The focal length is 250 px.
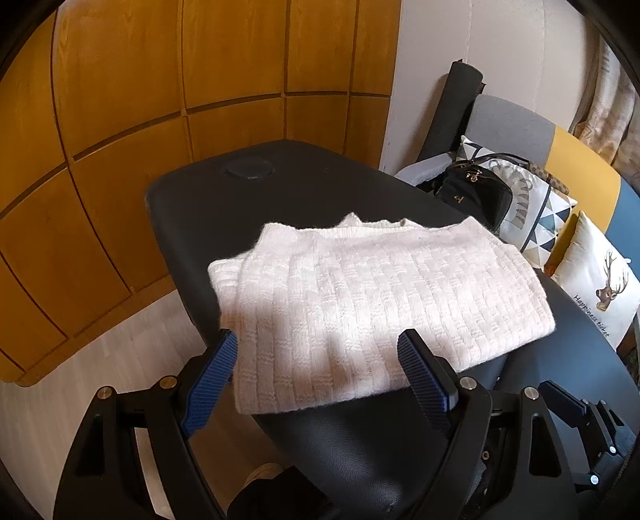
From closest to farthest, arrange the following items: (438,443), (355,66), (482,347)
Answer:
(438,443), (482,347), (355,66)

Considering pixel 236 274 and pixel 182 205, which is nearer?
pixel 236 274

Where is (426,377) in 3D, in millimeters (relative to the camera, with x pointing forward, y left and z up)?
(76, -40, -40)

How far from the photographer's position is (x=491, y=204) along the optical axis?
23.20 inches

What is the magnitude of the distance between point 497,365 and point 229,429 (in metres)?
0.70

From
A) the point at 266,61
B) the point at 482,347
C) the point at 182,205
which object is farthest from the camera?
the point at 266,61

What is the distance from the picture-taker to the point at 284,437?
0.13 metres

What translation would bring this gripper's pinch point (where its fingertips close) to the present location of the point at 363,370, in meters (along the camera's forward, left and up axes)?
(0.008, -0.030, -0.029)

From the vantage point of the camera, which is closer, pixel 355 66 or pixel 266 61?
pixel 266 61

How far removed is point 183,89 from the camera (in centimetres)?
48.6

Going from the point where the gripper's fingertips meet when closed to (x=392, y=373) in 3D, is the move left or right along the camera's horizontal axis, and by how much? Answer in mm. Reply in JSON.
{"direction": "right", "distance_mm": 49}

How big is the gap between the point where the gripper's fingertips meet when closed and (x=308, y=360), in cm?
2.4

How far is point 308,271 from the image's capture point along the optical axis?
0.624 feet

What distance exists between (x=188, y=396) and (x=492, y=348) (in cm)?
20.8

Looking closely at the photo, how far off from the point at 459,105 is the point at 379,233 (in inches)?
38.96

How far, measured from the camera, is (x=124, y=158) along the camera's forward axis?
1.581ft

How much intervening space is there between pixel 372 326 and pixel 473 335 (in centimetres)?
8.8

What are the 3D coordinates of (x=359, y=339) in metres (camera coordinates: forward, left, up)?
(0.151, -0.028, -0.046)

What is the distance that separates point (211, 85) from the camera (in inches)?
20.96

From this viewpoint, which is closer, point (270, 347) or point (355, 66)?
point (270, 347)

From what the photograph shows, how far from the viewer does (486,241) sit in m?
0.26

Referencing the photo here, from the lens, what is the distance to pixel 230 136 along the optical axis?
0.70 metres

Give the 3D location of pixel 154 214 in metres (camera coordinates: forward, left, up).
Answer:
(0.402, 0.318, 0.104)

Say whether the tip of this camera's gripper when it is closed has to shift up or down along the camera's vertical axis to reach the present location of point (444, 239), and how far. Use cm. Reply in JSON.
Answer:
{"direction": "up", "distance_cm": 6.6}

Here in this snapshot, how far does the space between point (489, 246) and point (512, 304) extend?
9.3cm

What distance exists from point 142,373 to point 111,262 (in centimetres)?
39.8

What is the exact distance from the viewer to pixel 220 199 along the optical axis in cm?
45.2
